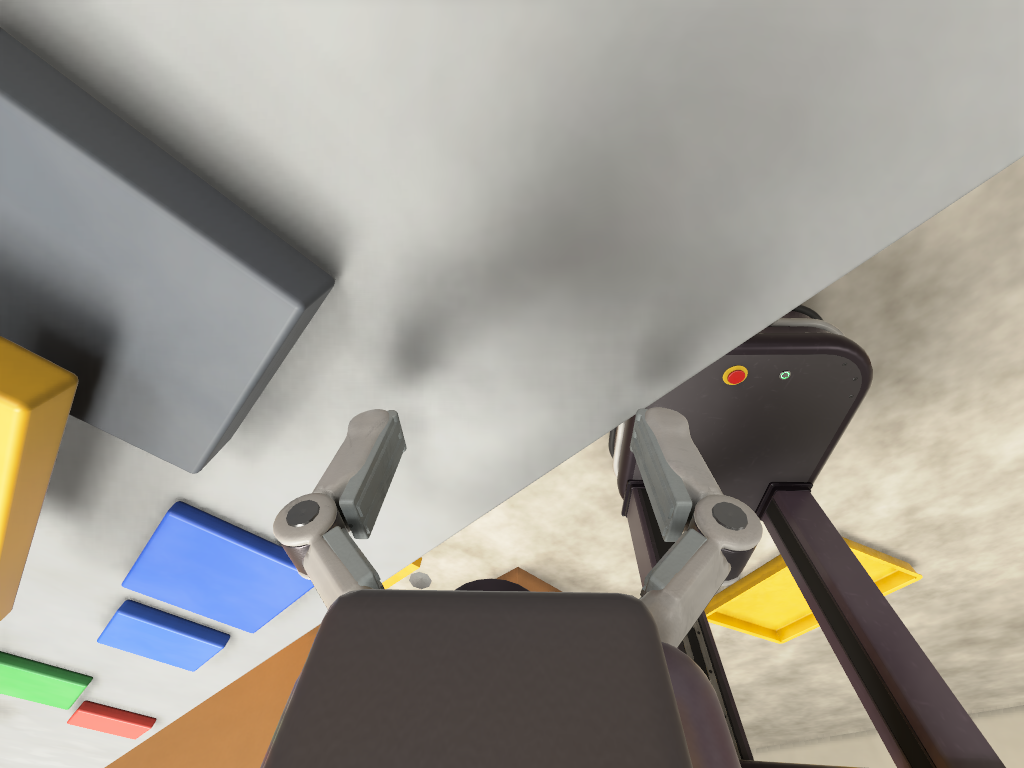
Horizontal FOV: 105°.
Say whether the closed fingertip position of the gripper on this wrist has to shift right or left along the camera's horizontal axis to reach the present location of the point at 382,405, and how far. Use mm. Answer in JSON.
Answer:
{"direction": "left", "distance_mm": 50}

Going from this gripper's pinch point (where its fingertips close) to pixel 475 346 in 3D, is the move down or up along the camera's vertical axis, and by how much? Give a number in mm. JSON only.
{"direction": "up", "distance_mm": 25}

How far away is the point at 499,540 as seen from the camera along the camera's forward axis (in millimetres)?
1644

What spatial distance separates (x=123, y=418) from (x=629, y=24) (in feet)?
0.578

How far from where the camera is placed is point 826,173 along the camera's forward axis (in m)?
0.095

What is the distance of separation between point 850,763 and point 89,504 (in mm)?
4341

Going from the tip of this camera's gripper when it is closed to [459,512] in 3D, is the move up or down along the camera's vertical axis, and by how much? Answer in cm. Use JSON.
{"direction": "down", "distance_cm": 4.6}

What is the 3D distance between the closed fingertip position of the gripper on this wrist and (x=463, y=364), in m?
0.030

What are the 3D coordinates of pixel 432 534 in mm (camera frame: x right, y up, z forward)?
(-39, -74, 191)

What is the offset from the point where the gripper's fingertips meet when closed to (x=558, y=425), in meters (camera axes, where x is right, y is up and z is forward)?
(0.016, -0.003, 0.027)

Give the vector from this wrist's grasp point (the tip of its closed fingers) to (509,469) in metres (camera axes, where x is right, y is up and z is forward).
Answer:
(-0.002, -0.022, 0.042)

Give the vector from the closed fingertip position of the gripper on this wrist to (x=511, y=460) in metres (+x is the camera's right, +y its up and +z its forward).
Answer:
(-0.002, -0.018, 0.039)

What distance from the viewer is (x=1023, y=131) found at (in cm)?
8.8

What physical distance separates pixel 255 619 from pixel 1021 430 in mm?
1928

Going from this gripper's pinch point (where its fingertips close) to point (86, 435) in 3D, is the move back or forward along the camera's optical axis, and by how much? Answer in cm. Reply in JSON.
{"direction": "forward", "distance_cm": 4.5}

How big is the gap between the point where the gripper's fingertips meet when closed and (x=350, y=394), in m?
0.066

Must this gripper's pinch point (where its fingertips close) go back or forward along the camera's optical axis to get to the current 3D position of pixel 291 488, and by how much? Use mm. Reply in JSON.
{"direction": "forward", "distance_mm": 57}

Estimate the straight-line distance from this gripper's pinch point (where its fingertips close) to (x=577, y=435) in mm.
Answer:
38

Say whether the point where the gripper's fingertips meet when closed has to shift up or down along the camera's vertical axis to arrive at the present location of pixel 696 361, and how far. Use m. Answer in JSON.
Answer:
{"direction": "up", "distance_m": 0.020}

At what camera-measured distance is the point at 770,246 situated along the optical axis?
10.6 cm
